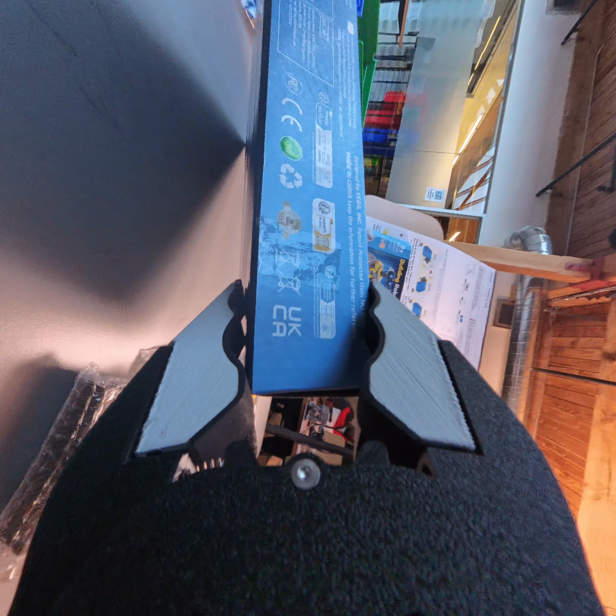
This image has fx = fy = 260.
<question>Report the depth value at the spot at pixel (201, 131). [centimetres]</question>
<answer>roughly 28.1 centimetres</answer>
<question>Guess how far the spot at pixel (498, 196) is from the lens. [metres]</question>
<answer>roughly 3.842 metres</answer>
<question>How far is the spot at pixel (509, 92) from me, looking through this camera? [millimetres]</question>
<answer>roughly 3923 millimetres</answer>
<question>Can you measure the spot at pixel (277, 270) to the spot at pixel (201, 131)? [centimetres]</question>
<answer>roughly 27.4 centimetres</answer>
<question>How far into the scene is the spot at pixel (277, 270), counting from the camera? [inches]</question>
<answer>roughly 4.0 inches</answer>
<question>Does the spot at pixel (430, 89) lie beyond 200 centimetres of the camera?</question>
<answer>yes</answer>
